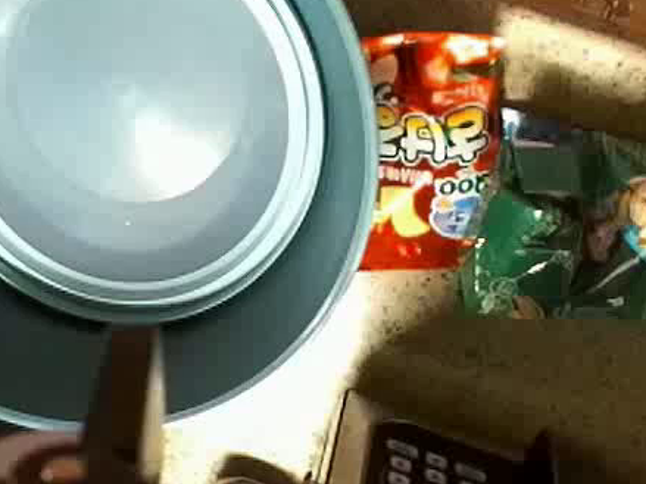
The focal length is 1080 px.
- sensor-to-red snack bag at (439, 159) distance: 54.3 centimetres
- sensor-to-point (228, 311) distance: 55.2 centimetres
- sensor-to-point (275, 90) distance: 53.8 centimetres
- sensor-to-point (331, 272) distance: 48.5 centimetres
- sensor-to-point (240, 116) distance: 55.9 centimetres
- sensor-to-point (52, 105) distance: 56.8 centimetres
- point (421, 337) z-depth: 62.2 centimetres
